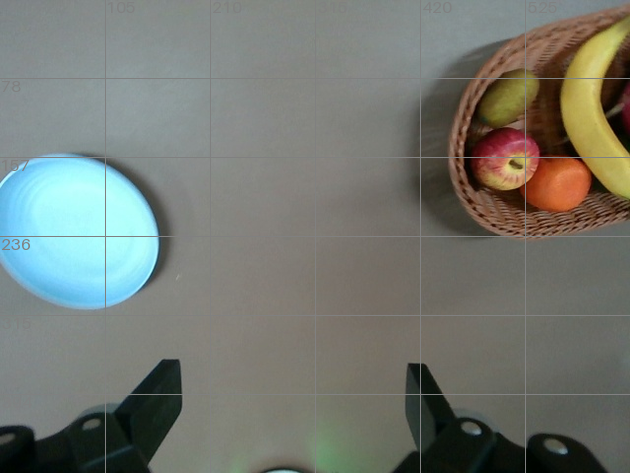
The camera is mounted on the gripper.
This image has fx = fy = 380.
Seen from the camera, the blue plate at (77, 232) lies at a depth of 0.49m.
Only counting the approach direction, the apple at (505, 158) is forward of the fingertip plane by 0.28m.
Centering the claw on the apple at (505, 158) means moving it 0.22m to the right and 0.13m up.
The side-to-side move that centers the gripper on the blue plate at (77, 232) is 0.30m to the left.
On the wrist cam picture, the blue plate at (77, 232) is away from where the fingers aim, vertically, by 0.04m up.
